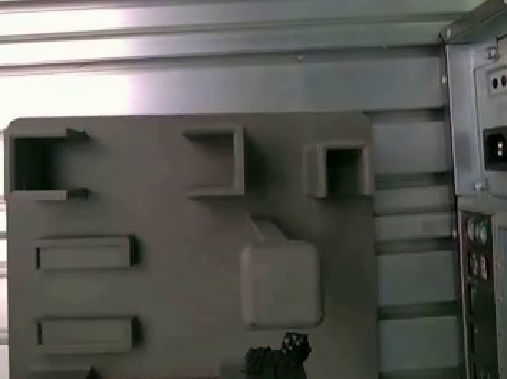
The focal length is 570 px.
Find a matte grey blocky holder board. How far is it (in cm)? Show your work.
Pixel: (180, 240)
Edges: (9, 290), (375, 282)
Span in pixels = √((375 - 9)² + (290 - 282)²) = 366 px
Physical span ≈ 21.7 cm
Depth = focal length · physical span / span in pixels = 570 · 21.7 / 366 = 33.8 cm
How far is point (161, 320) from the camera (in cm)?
33.4
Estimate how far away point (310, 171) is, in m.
0.32
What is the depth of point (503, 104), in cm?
30.4
